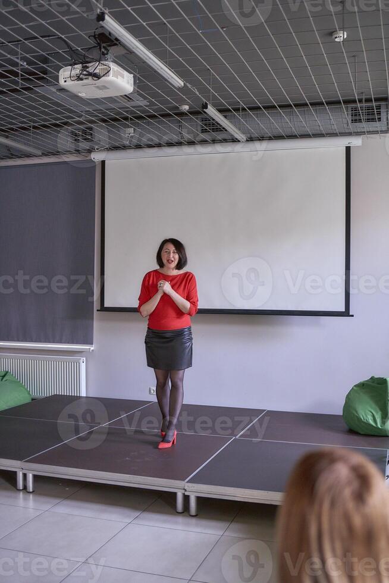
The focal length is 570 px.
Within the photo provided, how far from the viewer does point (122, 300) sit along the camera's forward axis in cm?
587

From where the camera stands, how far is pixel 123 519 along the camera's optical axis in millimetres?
3244

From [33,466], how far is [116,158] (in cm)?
332

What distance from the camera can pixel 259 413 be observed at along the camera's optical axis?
5.13 meters

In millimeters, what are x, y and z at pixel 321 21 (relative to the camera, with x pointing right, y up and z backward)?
(798, 1695, -3566)

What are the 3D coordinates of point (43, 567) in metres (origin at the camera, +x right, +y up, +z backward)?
(-0.71, -1.30, -2.68)

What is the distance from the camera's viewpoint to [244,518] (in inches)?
128

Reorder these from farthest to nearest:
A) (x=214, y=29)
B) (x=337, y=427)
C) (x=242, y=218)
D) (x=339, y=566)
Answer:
(x=242, y=218)
(x=337, y=427)
(x=214, y=29)
(x=339, y=566)

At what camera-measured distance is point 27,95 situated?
14.9 feet

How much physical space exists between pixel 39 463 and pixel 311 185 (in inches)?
130

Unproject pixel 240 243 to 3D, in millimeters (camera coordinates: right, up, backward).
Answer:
(441, 464, -5434)

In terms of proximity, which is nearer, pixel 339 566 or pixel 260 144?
pixel 339 566

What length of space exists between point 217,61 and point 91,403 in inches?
129

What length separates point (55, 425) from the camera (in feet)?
15.4

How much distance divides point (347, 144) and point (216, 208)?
1.33 metres

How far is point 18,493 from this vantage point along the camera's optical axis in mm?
3660

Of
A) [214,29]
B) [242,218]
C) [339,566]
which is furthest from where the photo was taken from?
[242,218]

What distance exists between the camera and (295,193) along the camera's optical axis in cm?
525

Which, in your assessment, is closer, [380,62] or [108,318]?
[380,62]

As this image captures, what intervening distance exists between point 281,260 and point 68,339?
248 cm

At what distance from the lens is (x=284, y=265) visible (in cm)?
529

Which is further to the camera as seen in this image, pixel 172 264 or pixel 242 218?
pixel 242 218

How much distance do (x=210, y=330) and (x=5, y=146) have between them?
2873 mm
